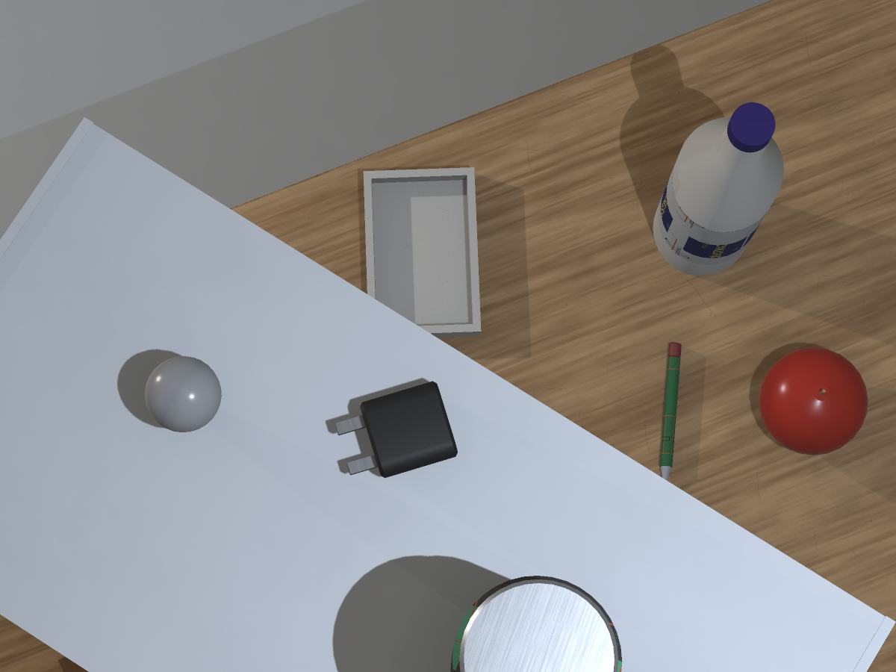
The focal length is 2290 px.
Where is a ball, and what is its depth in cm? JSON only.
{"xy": [183, 394], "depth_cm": 118.0}
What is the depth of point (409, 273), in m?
1.81
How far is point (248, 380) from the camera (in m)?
1.22
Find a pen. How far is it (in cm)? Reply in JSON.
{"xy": [670, 409], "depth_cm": 178.2}
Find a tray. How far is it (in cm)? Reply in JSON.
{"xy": [424, 247], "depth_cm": 181.2}
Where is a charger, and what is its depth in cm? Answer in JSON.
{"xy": [403, 431], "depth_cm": 119.9}
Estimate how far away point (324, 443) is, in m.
1.22
